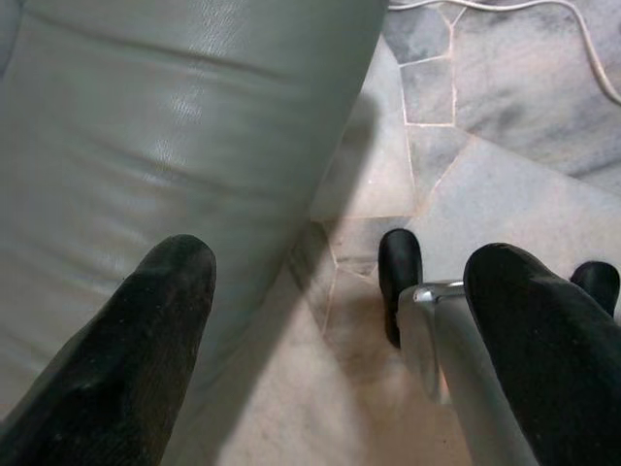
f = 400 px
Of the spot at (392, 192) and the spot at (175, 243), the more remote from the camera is the spot at (392, 192).
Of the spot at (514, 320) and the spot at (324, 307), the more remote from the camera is the spot at (324, 307).
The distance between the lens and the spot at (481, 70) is 64 centimeters.
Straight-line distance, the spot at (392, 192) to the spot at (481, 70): 24 centimeters.
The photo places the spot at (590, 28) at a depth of 62 centimeters.
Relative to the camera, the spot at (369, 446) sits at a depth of 70 centimeters.
